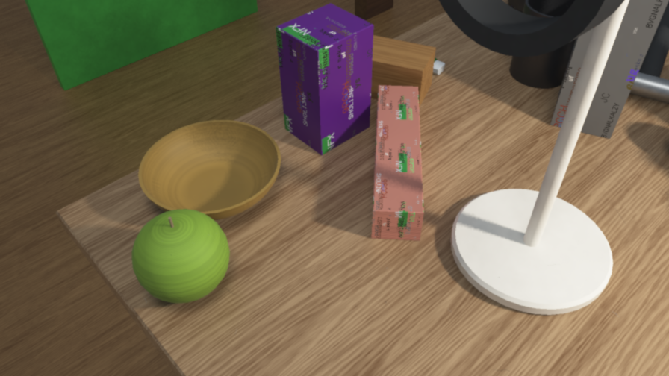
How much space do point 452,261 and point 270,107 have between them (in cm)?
30.3

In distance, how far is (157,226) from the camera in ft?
1.492

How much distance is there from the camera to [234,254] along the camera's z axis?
52.6 cm

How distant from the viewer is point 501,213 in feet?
1.769

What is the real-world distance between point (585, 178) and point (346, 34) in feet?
0.955

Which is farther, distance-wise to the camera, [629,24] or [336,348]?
[629,24]

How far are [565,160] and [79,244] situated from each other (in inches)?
17.52

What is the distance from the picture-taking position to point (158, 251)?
441mm

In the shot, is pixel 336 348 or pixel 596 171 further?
pixel 596 171

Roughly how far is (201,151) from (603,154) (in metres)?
0.440

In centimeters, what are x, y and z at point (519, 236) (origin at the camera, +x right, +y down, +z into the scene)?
(17.0, 4.4, 51.9)

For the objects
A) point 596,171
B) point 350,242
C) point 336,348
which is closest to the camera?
point 336,348

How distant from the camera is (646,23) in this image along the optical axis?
1.779ft

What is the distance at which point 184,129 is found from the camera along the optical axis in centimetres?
60.2

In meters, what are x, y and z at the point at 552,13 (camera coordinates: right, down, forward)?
(0.274, -0.221, 0.711)

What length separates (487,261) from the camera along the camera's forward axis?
498 millimetres

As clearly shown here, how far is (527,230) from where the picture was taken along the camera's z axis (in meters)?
0.503

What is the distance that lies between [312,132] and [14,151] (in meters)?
1.450

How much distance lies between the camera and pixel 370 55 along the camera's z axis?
0.590 m

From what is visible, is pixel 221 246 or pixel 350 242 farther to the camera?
pixel 350 242

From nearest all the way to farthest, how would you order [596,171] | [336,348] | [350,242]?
[336,348], [350,242], [596,171]

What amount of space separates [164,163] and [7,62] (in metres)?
1.858

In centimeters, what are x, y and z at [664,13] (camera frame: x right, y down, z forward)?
(46.7, -24.7, 79.8)
